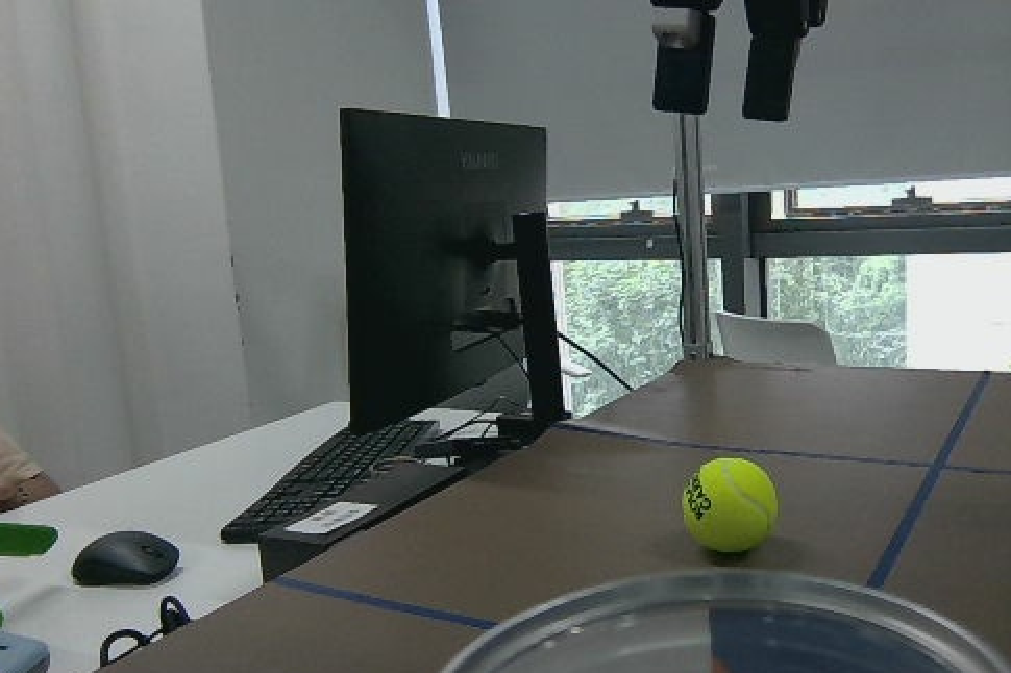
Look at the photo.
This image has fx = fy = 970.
If the photo is flipped horizontally, on which side of the ball would the dark monitor appear: right or left? Right
Suppose the robot picks up the ball, then the dark monitor. Which way does its hand move between the picks, left or right? Left
If the gripper traveled in a straight line from the camera to each object, which trip would be longer, the ball or the dark monitor? The dark monitor
Scanning upward from the bottom edge of the image, which of the ball or the dark monitor do you hit last? The dark monitor
